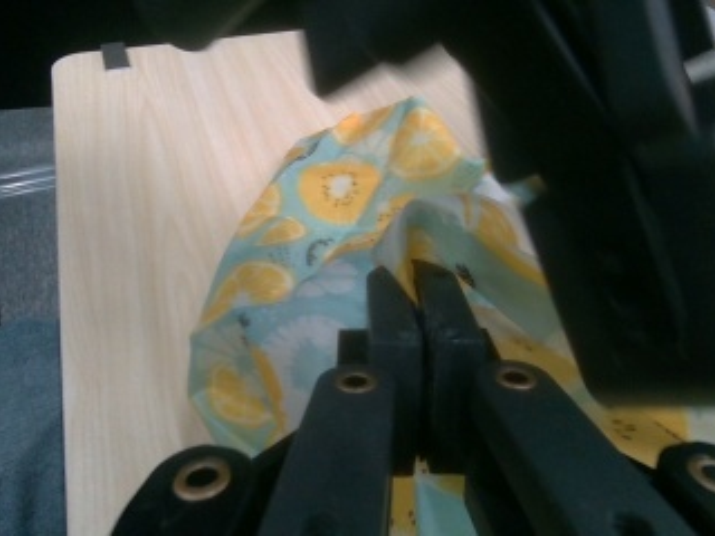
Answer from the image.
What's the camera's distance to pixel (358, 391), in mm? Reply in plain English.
The camera sees pixel (358, 391) at a depth of 69 millimetres.
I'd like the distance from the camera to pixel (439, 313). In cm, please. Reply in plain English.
Measured from the camera, pixel (439, 313) is 8.7 centimetres away.
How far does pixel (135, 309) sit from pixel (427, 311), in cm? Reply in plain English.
The vector from pixel (427, 311) to pixel (135, 309) has a length of 23.0 centimetres.
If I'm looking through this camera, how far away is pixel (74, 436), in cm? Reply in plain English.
Relative to the camera, pixel (74, 436) sits at a depth of 22.4 centimetres.
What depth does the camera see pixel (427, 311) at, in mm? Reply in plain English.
Pixel (427, 311) lies at roughly 89 millimetres from the camera.
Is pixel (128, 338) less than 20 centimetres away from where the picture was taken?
no
